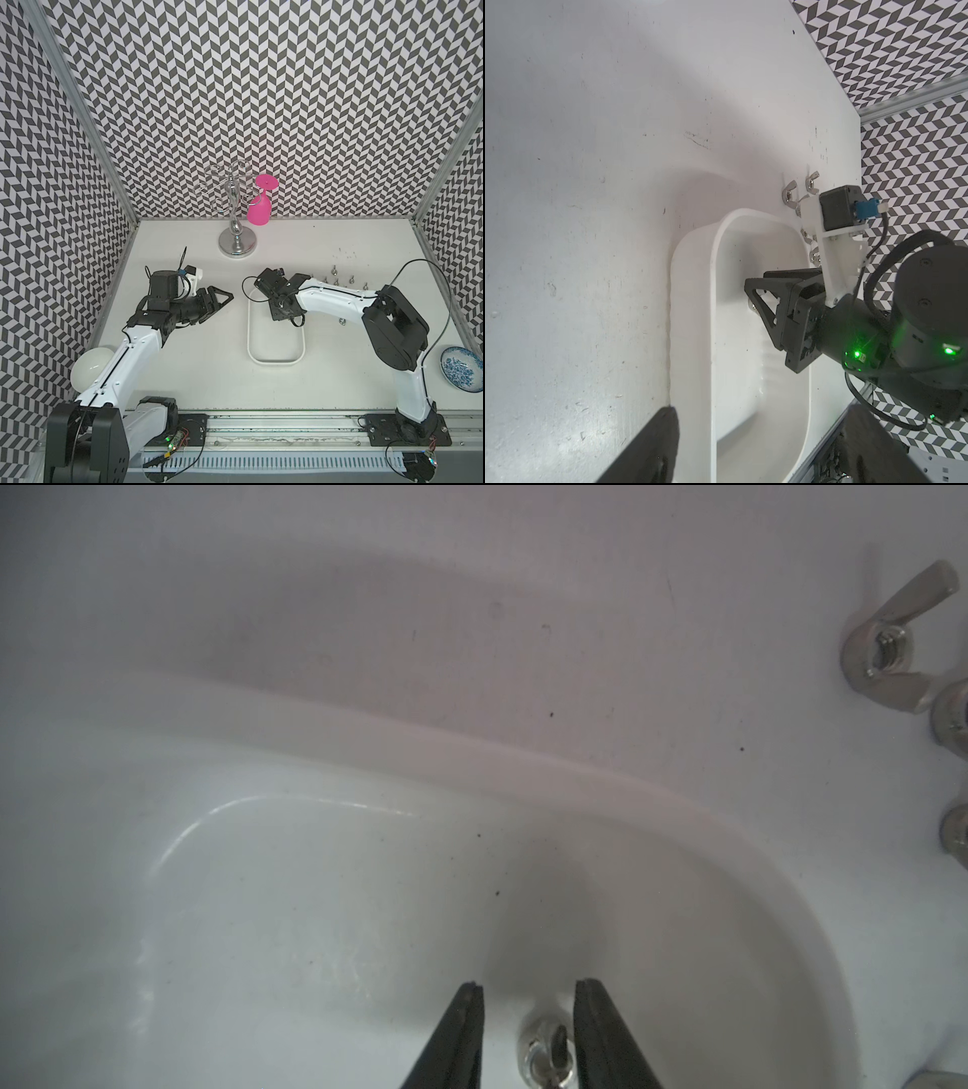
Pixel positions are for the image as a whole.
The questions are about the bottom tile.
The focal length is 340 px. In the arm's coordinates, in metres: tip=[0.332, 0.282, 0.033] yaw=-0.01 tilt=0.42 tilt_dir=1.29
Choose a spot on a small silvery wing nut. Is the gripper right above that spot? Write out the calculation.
Small silvery wing nut: at (544, 1056)
Going straight down, the gripper lands at: (510, 976)
Gap right in the image: about 0.010 m
Gap up in the image: about -0.024 m
Image right, in the arm's axes = (cos(yaw), sin(yaw)) = (cos(-0.01), sin(-0.01)) = (1.000, -0.010)
Image up, in the arm's axes = (-sin(yaw), cos(yaw)) = (0.010, 1.000)
Move = gap right * image right + gap up * image up = 0.010 * (1.000, -0.010) + (-0.024) * (0.010, 1.000) = (0.010, -0.024) m
New position = tip + move = (0.332, 0.282) + (0.010, -0.024) = (0.342, 0.258) m
Distance to move = sqrt(0.010^2 + (-0.024)^2) = 0.026 m
Lined up (within 0.02 m)? 0.026 >= 0.02, so no
